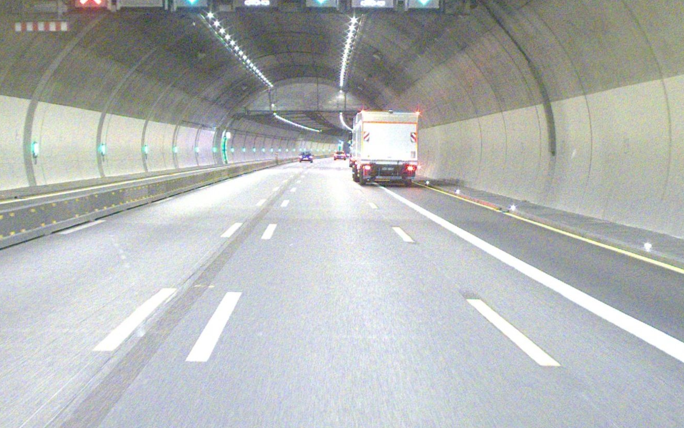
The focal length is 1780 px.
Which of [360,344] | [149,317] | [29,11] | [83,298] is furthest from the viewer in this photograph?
[29,11]

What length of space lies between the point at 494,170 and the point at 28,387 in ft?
207

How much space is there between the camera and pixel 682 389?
475 inches

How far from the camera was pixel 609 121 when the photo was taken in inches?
1732

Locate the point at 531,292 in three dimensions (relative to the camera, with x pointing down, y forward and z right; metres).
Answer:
(0.89, 20.50, 2.18)

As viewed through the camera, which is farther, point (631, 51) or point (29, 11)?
point (29, 11)

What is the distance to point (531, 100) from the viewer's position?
193 ft

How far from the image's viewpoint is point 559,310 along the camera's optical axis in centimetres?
1817

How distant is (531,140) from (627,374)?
162 ft

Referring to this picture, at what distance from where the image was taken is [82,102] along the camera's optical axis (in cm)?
6832

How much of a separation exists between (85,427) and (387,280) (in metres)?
12.0

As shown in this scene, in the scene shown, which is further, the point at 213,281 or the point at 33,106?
the point at 33,106

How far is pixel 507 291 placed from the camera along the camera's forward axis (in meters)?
20.3

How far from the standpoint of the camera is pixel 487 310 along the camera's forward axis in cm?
1788

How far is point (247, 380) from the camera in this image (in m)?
11.8

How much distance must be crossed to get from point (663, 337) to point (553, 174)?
3889 centimetres

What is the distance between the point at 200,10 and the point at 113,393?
36556mm

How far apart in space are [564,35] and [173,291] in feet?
92.1

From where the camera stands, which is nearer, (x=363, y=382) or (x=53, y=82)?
(x=363, y=382)

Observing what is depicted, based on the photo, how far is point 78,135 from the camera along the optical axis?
6920 cm

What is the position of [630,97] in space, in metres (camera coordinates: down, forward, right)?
(-2.60, 40.22, 6.53)

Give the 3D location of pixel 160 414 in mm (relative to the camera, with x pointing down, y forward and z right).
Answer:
(1169, 10486, -1068)

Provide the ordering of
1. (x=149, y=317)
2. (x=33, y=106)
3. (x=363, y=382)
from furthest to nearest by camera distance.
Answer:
(x=33, y=106) → (x=149, y=317) → (x=363, y=382)
